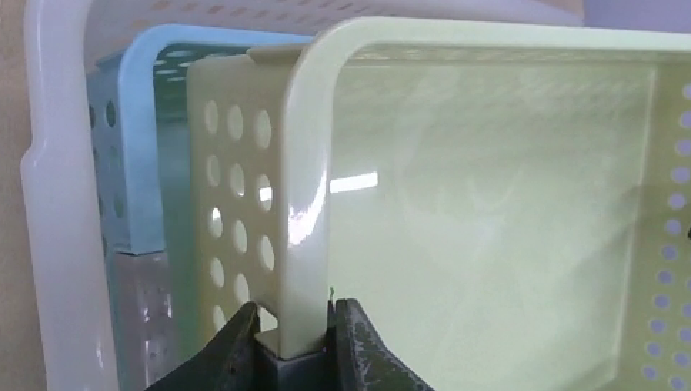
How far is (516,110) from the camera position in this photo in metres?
0.27

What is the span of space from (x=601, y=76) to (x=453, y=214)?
0.12 meters

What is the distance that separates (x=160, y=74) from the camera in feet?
0.57

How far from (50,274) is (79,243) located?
0.035 ft

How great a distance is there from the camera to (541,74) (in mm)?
276

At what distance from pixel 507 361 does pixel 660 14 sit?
19.24 inches

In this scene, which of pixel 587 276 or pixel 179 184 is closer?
pixel 179 184

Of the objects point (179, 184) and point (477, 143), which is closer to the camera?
point (179, 184)

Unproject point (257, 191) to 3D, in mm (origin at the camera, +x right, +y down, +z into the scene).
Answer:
(-18, -1, 125)

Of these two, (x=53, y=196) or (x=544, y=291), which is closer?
(x=53, y=196)

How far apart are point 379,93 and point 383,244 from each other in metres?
0.06

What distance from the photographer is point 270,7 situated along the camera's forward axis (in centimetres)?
22.5

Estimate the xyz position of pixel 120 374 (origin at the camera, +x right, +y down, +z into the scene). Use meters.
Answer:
(-0.069, 0.055, 0.185)

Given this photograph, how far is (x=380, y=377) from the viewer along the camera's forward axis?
0.309ft

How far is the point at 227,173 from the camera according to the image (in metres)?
0.14

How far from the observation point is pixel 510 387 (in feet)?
0.99

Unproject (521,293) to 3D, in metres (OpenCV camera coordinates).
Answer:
(0.085, 0.047, 0.296)

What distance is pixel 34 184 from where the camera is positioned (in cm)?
15.2

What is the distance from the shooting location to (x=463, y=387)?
281 millimetres

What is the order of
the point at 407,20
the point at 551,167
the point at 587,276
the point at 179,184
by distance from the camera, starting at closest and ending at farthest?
the point at 407,20 → the point at 179,184 → the point at 551,167 → the point at 587,276

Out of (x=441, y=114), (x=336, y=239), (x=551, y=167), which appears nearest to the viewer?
(x=336, y=239)

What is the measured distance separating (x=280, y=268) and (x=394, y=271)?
0.13 metres
